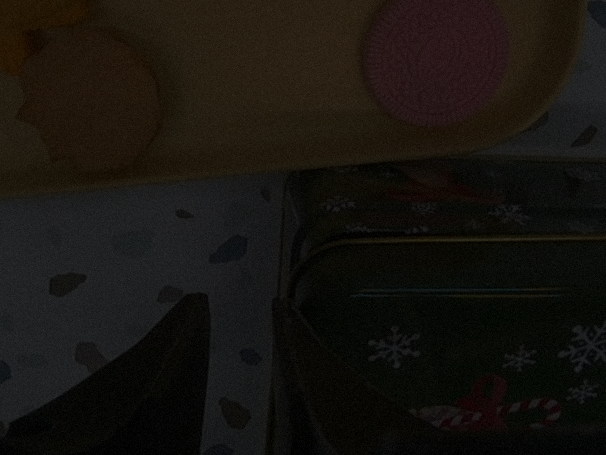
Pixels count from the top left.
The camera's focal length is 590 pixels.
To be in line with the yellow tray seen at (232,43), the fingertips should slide 3 mm to the left.
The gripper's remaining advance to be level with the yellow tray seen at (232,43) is 76 mm.
